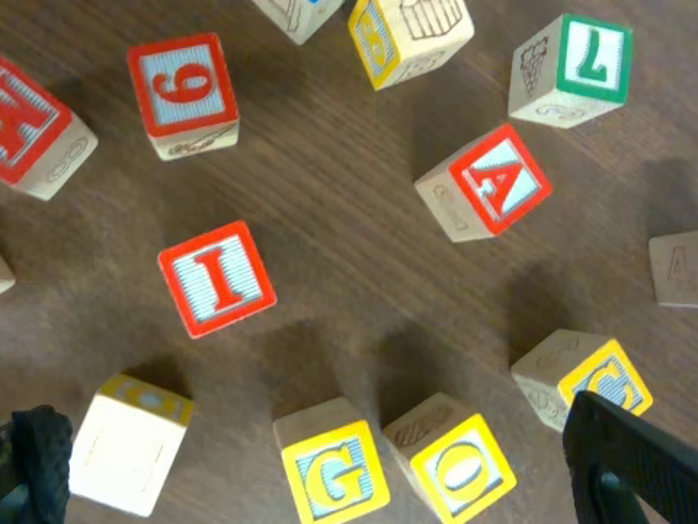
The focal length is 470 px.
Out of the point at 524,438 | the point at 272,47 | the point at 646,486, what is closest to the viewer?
the point at 646,486

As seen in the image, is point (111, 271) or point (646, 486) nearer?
point (646, 486)

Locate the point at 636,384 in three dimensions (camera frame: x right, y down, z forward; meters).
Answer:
(0.106, 0.046, 0.185)

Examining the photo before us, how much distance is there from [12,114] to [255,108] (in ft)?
0.273

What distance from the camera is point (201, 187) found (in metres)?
0.176

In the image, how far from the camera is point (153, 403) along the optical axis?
15.1 centimetres

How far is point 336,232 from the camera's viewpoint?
0.189 meters

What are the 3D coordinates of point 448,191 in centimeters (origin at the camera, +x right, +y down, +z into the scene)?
(3.6, -2.6, 17.7)

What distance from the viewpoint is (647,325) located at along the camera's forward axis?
0.224 meters

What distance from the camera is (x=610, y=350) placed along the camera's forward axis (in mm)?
183

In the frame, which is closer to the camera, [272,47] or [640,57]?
[272,47]

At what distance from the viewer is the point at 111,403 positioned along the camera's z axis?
0.138m

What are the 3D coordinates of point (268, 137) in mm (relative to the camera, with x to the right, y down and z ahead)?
(-32, -49, 184)

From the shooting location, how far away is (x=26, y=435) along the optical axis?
0.242ft

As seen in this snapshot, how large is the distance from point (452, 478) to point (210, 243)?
0.114 meters

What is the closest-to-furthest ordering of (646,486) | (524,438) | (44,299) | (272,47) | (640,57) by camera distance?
(646,486) < (44,299) < (272,47) < (524,438) < (640,57)

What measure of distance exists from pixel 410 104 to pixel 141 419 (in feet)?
0.513

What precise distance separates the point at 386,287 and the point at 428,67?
89mm

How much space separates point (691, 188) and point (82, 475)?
27.5 centimetres

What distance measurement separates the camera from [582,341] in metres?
0.194

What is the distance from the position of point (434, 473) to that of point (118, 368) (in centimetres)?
11.9

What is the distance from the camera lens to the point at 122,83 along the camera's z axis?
170mm

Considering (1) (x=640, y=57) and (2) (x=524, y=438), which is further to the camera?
(1) (x=640, y=57)
